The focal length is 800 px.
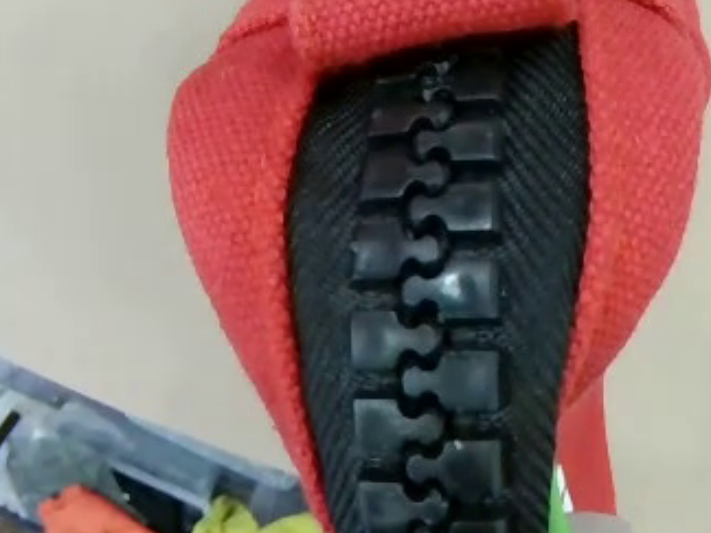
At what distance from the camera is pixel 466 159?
0.235 feet

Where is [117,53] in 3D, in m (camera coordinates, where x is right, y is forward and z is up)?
(-0.113, 0.353, 0.098)

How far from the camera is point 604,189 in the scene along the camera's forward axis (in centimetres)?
7.4

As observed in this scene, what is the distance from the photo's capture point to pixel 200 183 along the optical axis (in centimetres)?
8.6

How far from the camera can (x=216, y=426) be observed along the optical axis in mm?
444

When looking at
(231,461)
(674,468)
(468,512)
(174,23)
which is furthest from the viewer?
(231,461)

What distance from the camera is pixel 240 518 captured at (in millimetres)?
1549

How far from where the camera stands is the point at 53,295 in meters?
0.42

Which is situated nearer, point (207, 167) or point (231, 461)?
point (207, 167)

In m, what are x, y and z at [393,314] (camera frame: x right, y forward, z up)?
(0.003, 0.070, -0.004)

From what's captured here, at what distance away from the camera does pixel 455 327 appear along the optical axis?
6.9cm

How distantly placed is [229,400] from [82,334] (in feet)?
0.30

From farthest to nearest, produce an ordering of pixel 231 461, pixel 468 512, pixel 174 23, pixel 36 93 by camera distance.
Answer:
pixel 231 461 → pixel 36 93 → pixel 174 23 → pixel 468 512

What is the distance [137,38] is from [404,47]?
301 millimetres

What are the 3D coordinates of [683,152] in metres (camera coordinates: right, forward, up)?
(0.034, 0.078, 0.012)

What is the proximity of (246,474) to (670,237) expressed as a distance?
5.408 ft

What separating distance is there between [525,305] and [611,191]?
0.59 inches

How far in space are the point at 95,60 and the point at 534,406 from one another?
33.7cm

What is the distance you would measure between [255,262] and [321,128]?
0.050ft

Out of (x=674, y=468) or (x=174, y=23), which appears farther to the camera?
(x=674, y=468)

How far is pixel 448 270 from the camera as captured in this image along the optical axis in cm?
6.9

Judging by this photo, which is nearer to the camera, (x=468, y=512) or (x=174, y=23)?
(x=468, y=512)

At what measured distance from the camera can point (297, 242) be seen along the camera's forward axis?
81 millimetres
